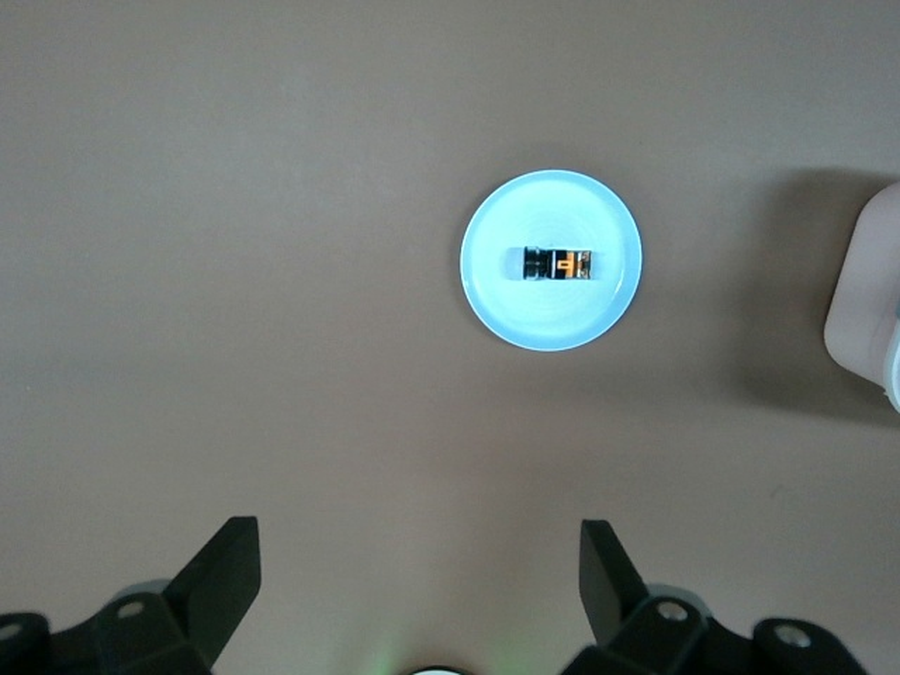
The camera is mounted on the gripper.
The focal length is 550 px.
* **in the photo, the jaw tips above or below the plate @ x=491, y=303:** Below.
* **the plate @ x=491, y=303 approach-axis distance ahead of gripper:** 43 cm.
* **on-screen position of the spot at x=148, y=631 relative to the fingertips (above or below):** Below.
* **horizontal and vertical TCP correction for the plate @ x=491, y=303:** 5 cm to the right, then 7 cm up.
